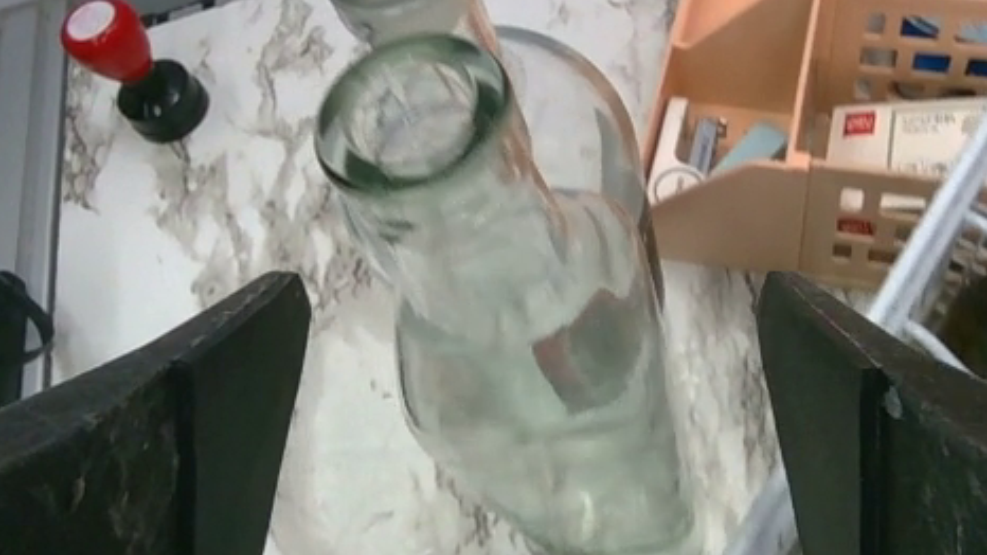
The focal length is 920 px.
quick check: the red-topped stopper @ 104,41 left or right of the tool tip -> Looks like left.
Is the red-topped stopper @ 104,41 beyond where the jaws end up after a 40 cm advance along their pointing direction? Reply YES or NO. -> NO.
Compute the lateral displacement of the bottle @ 505,248 from the center of the fingertips. -> Looks like 0.5 cm to the left.
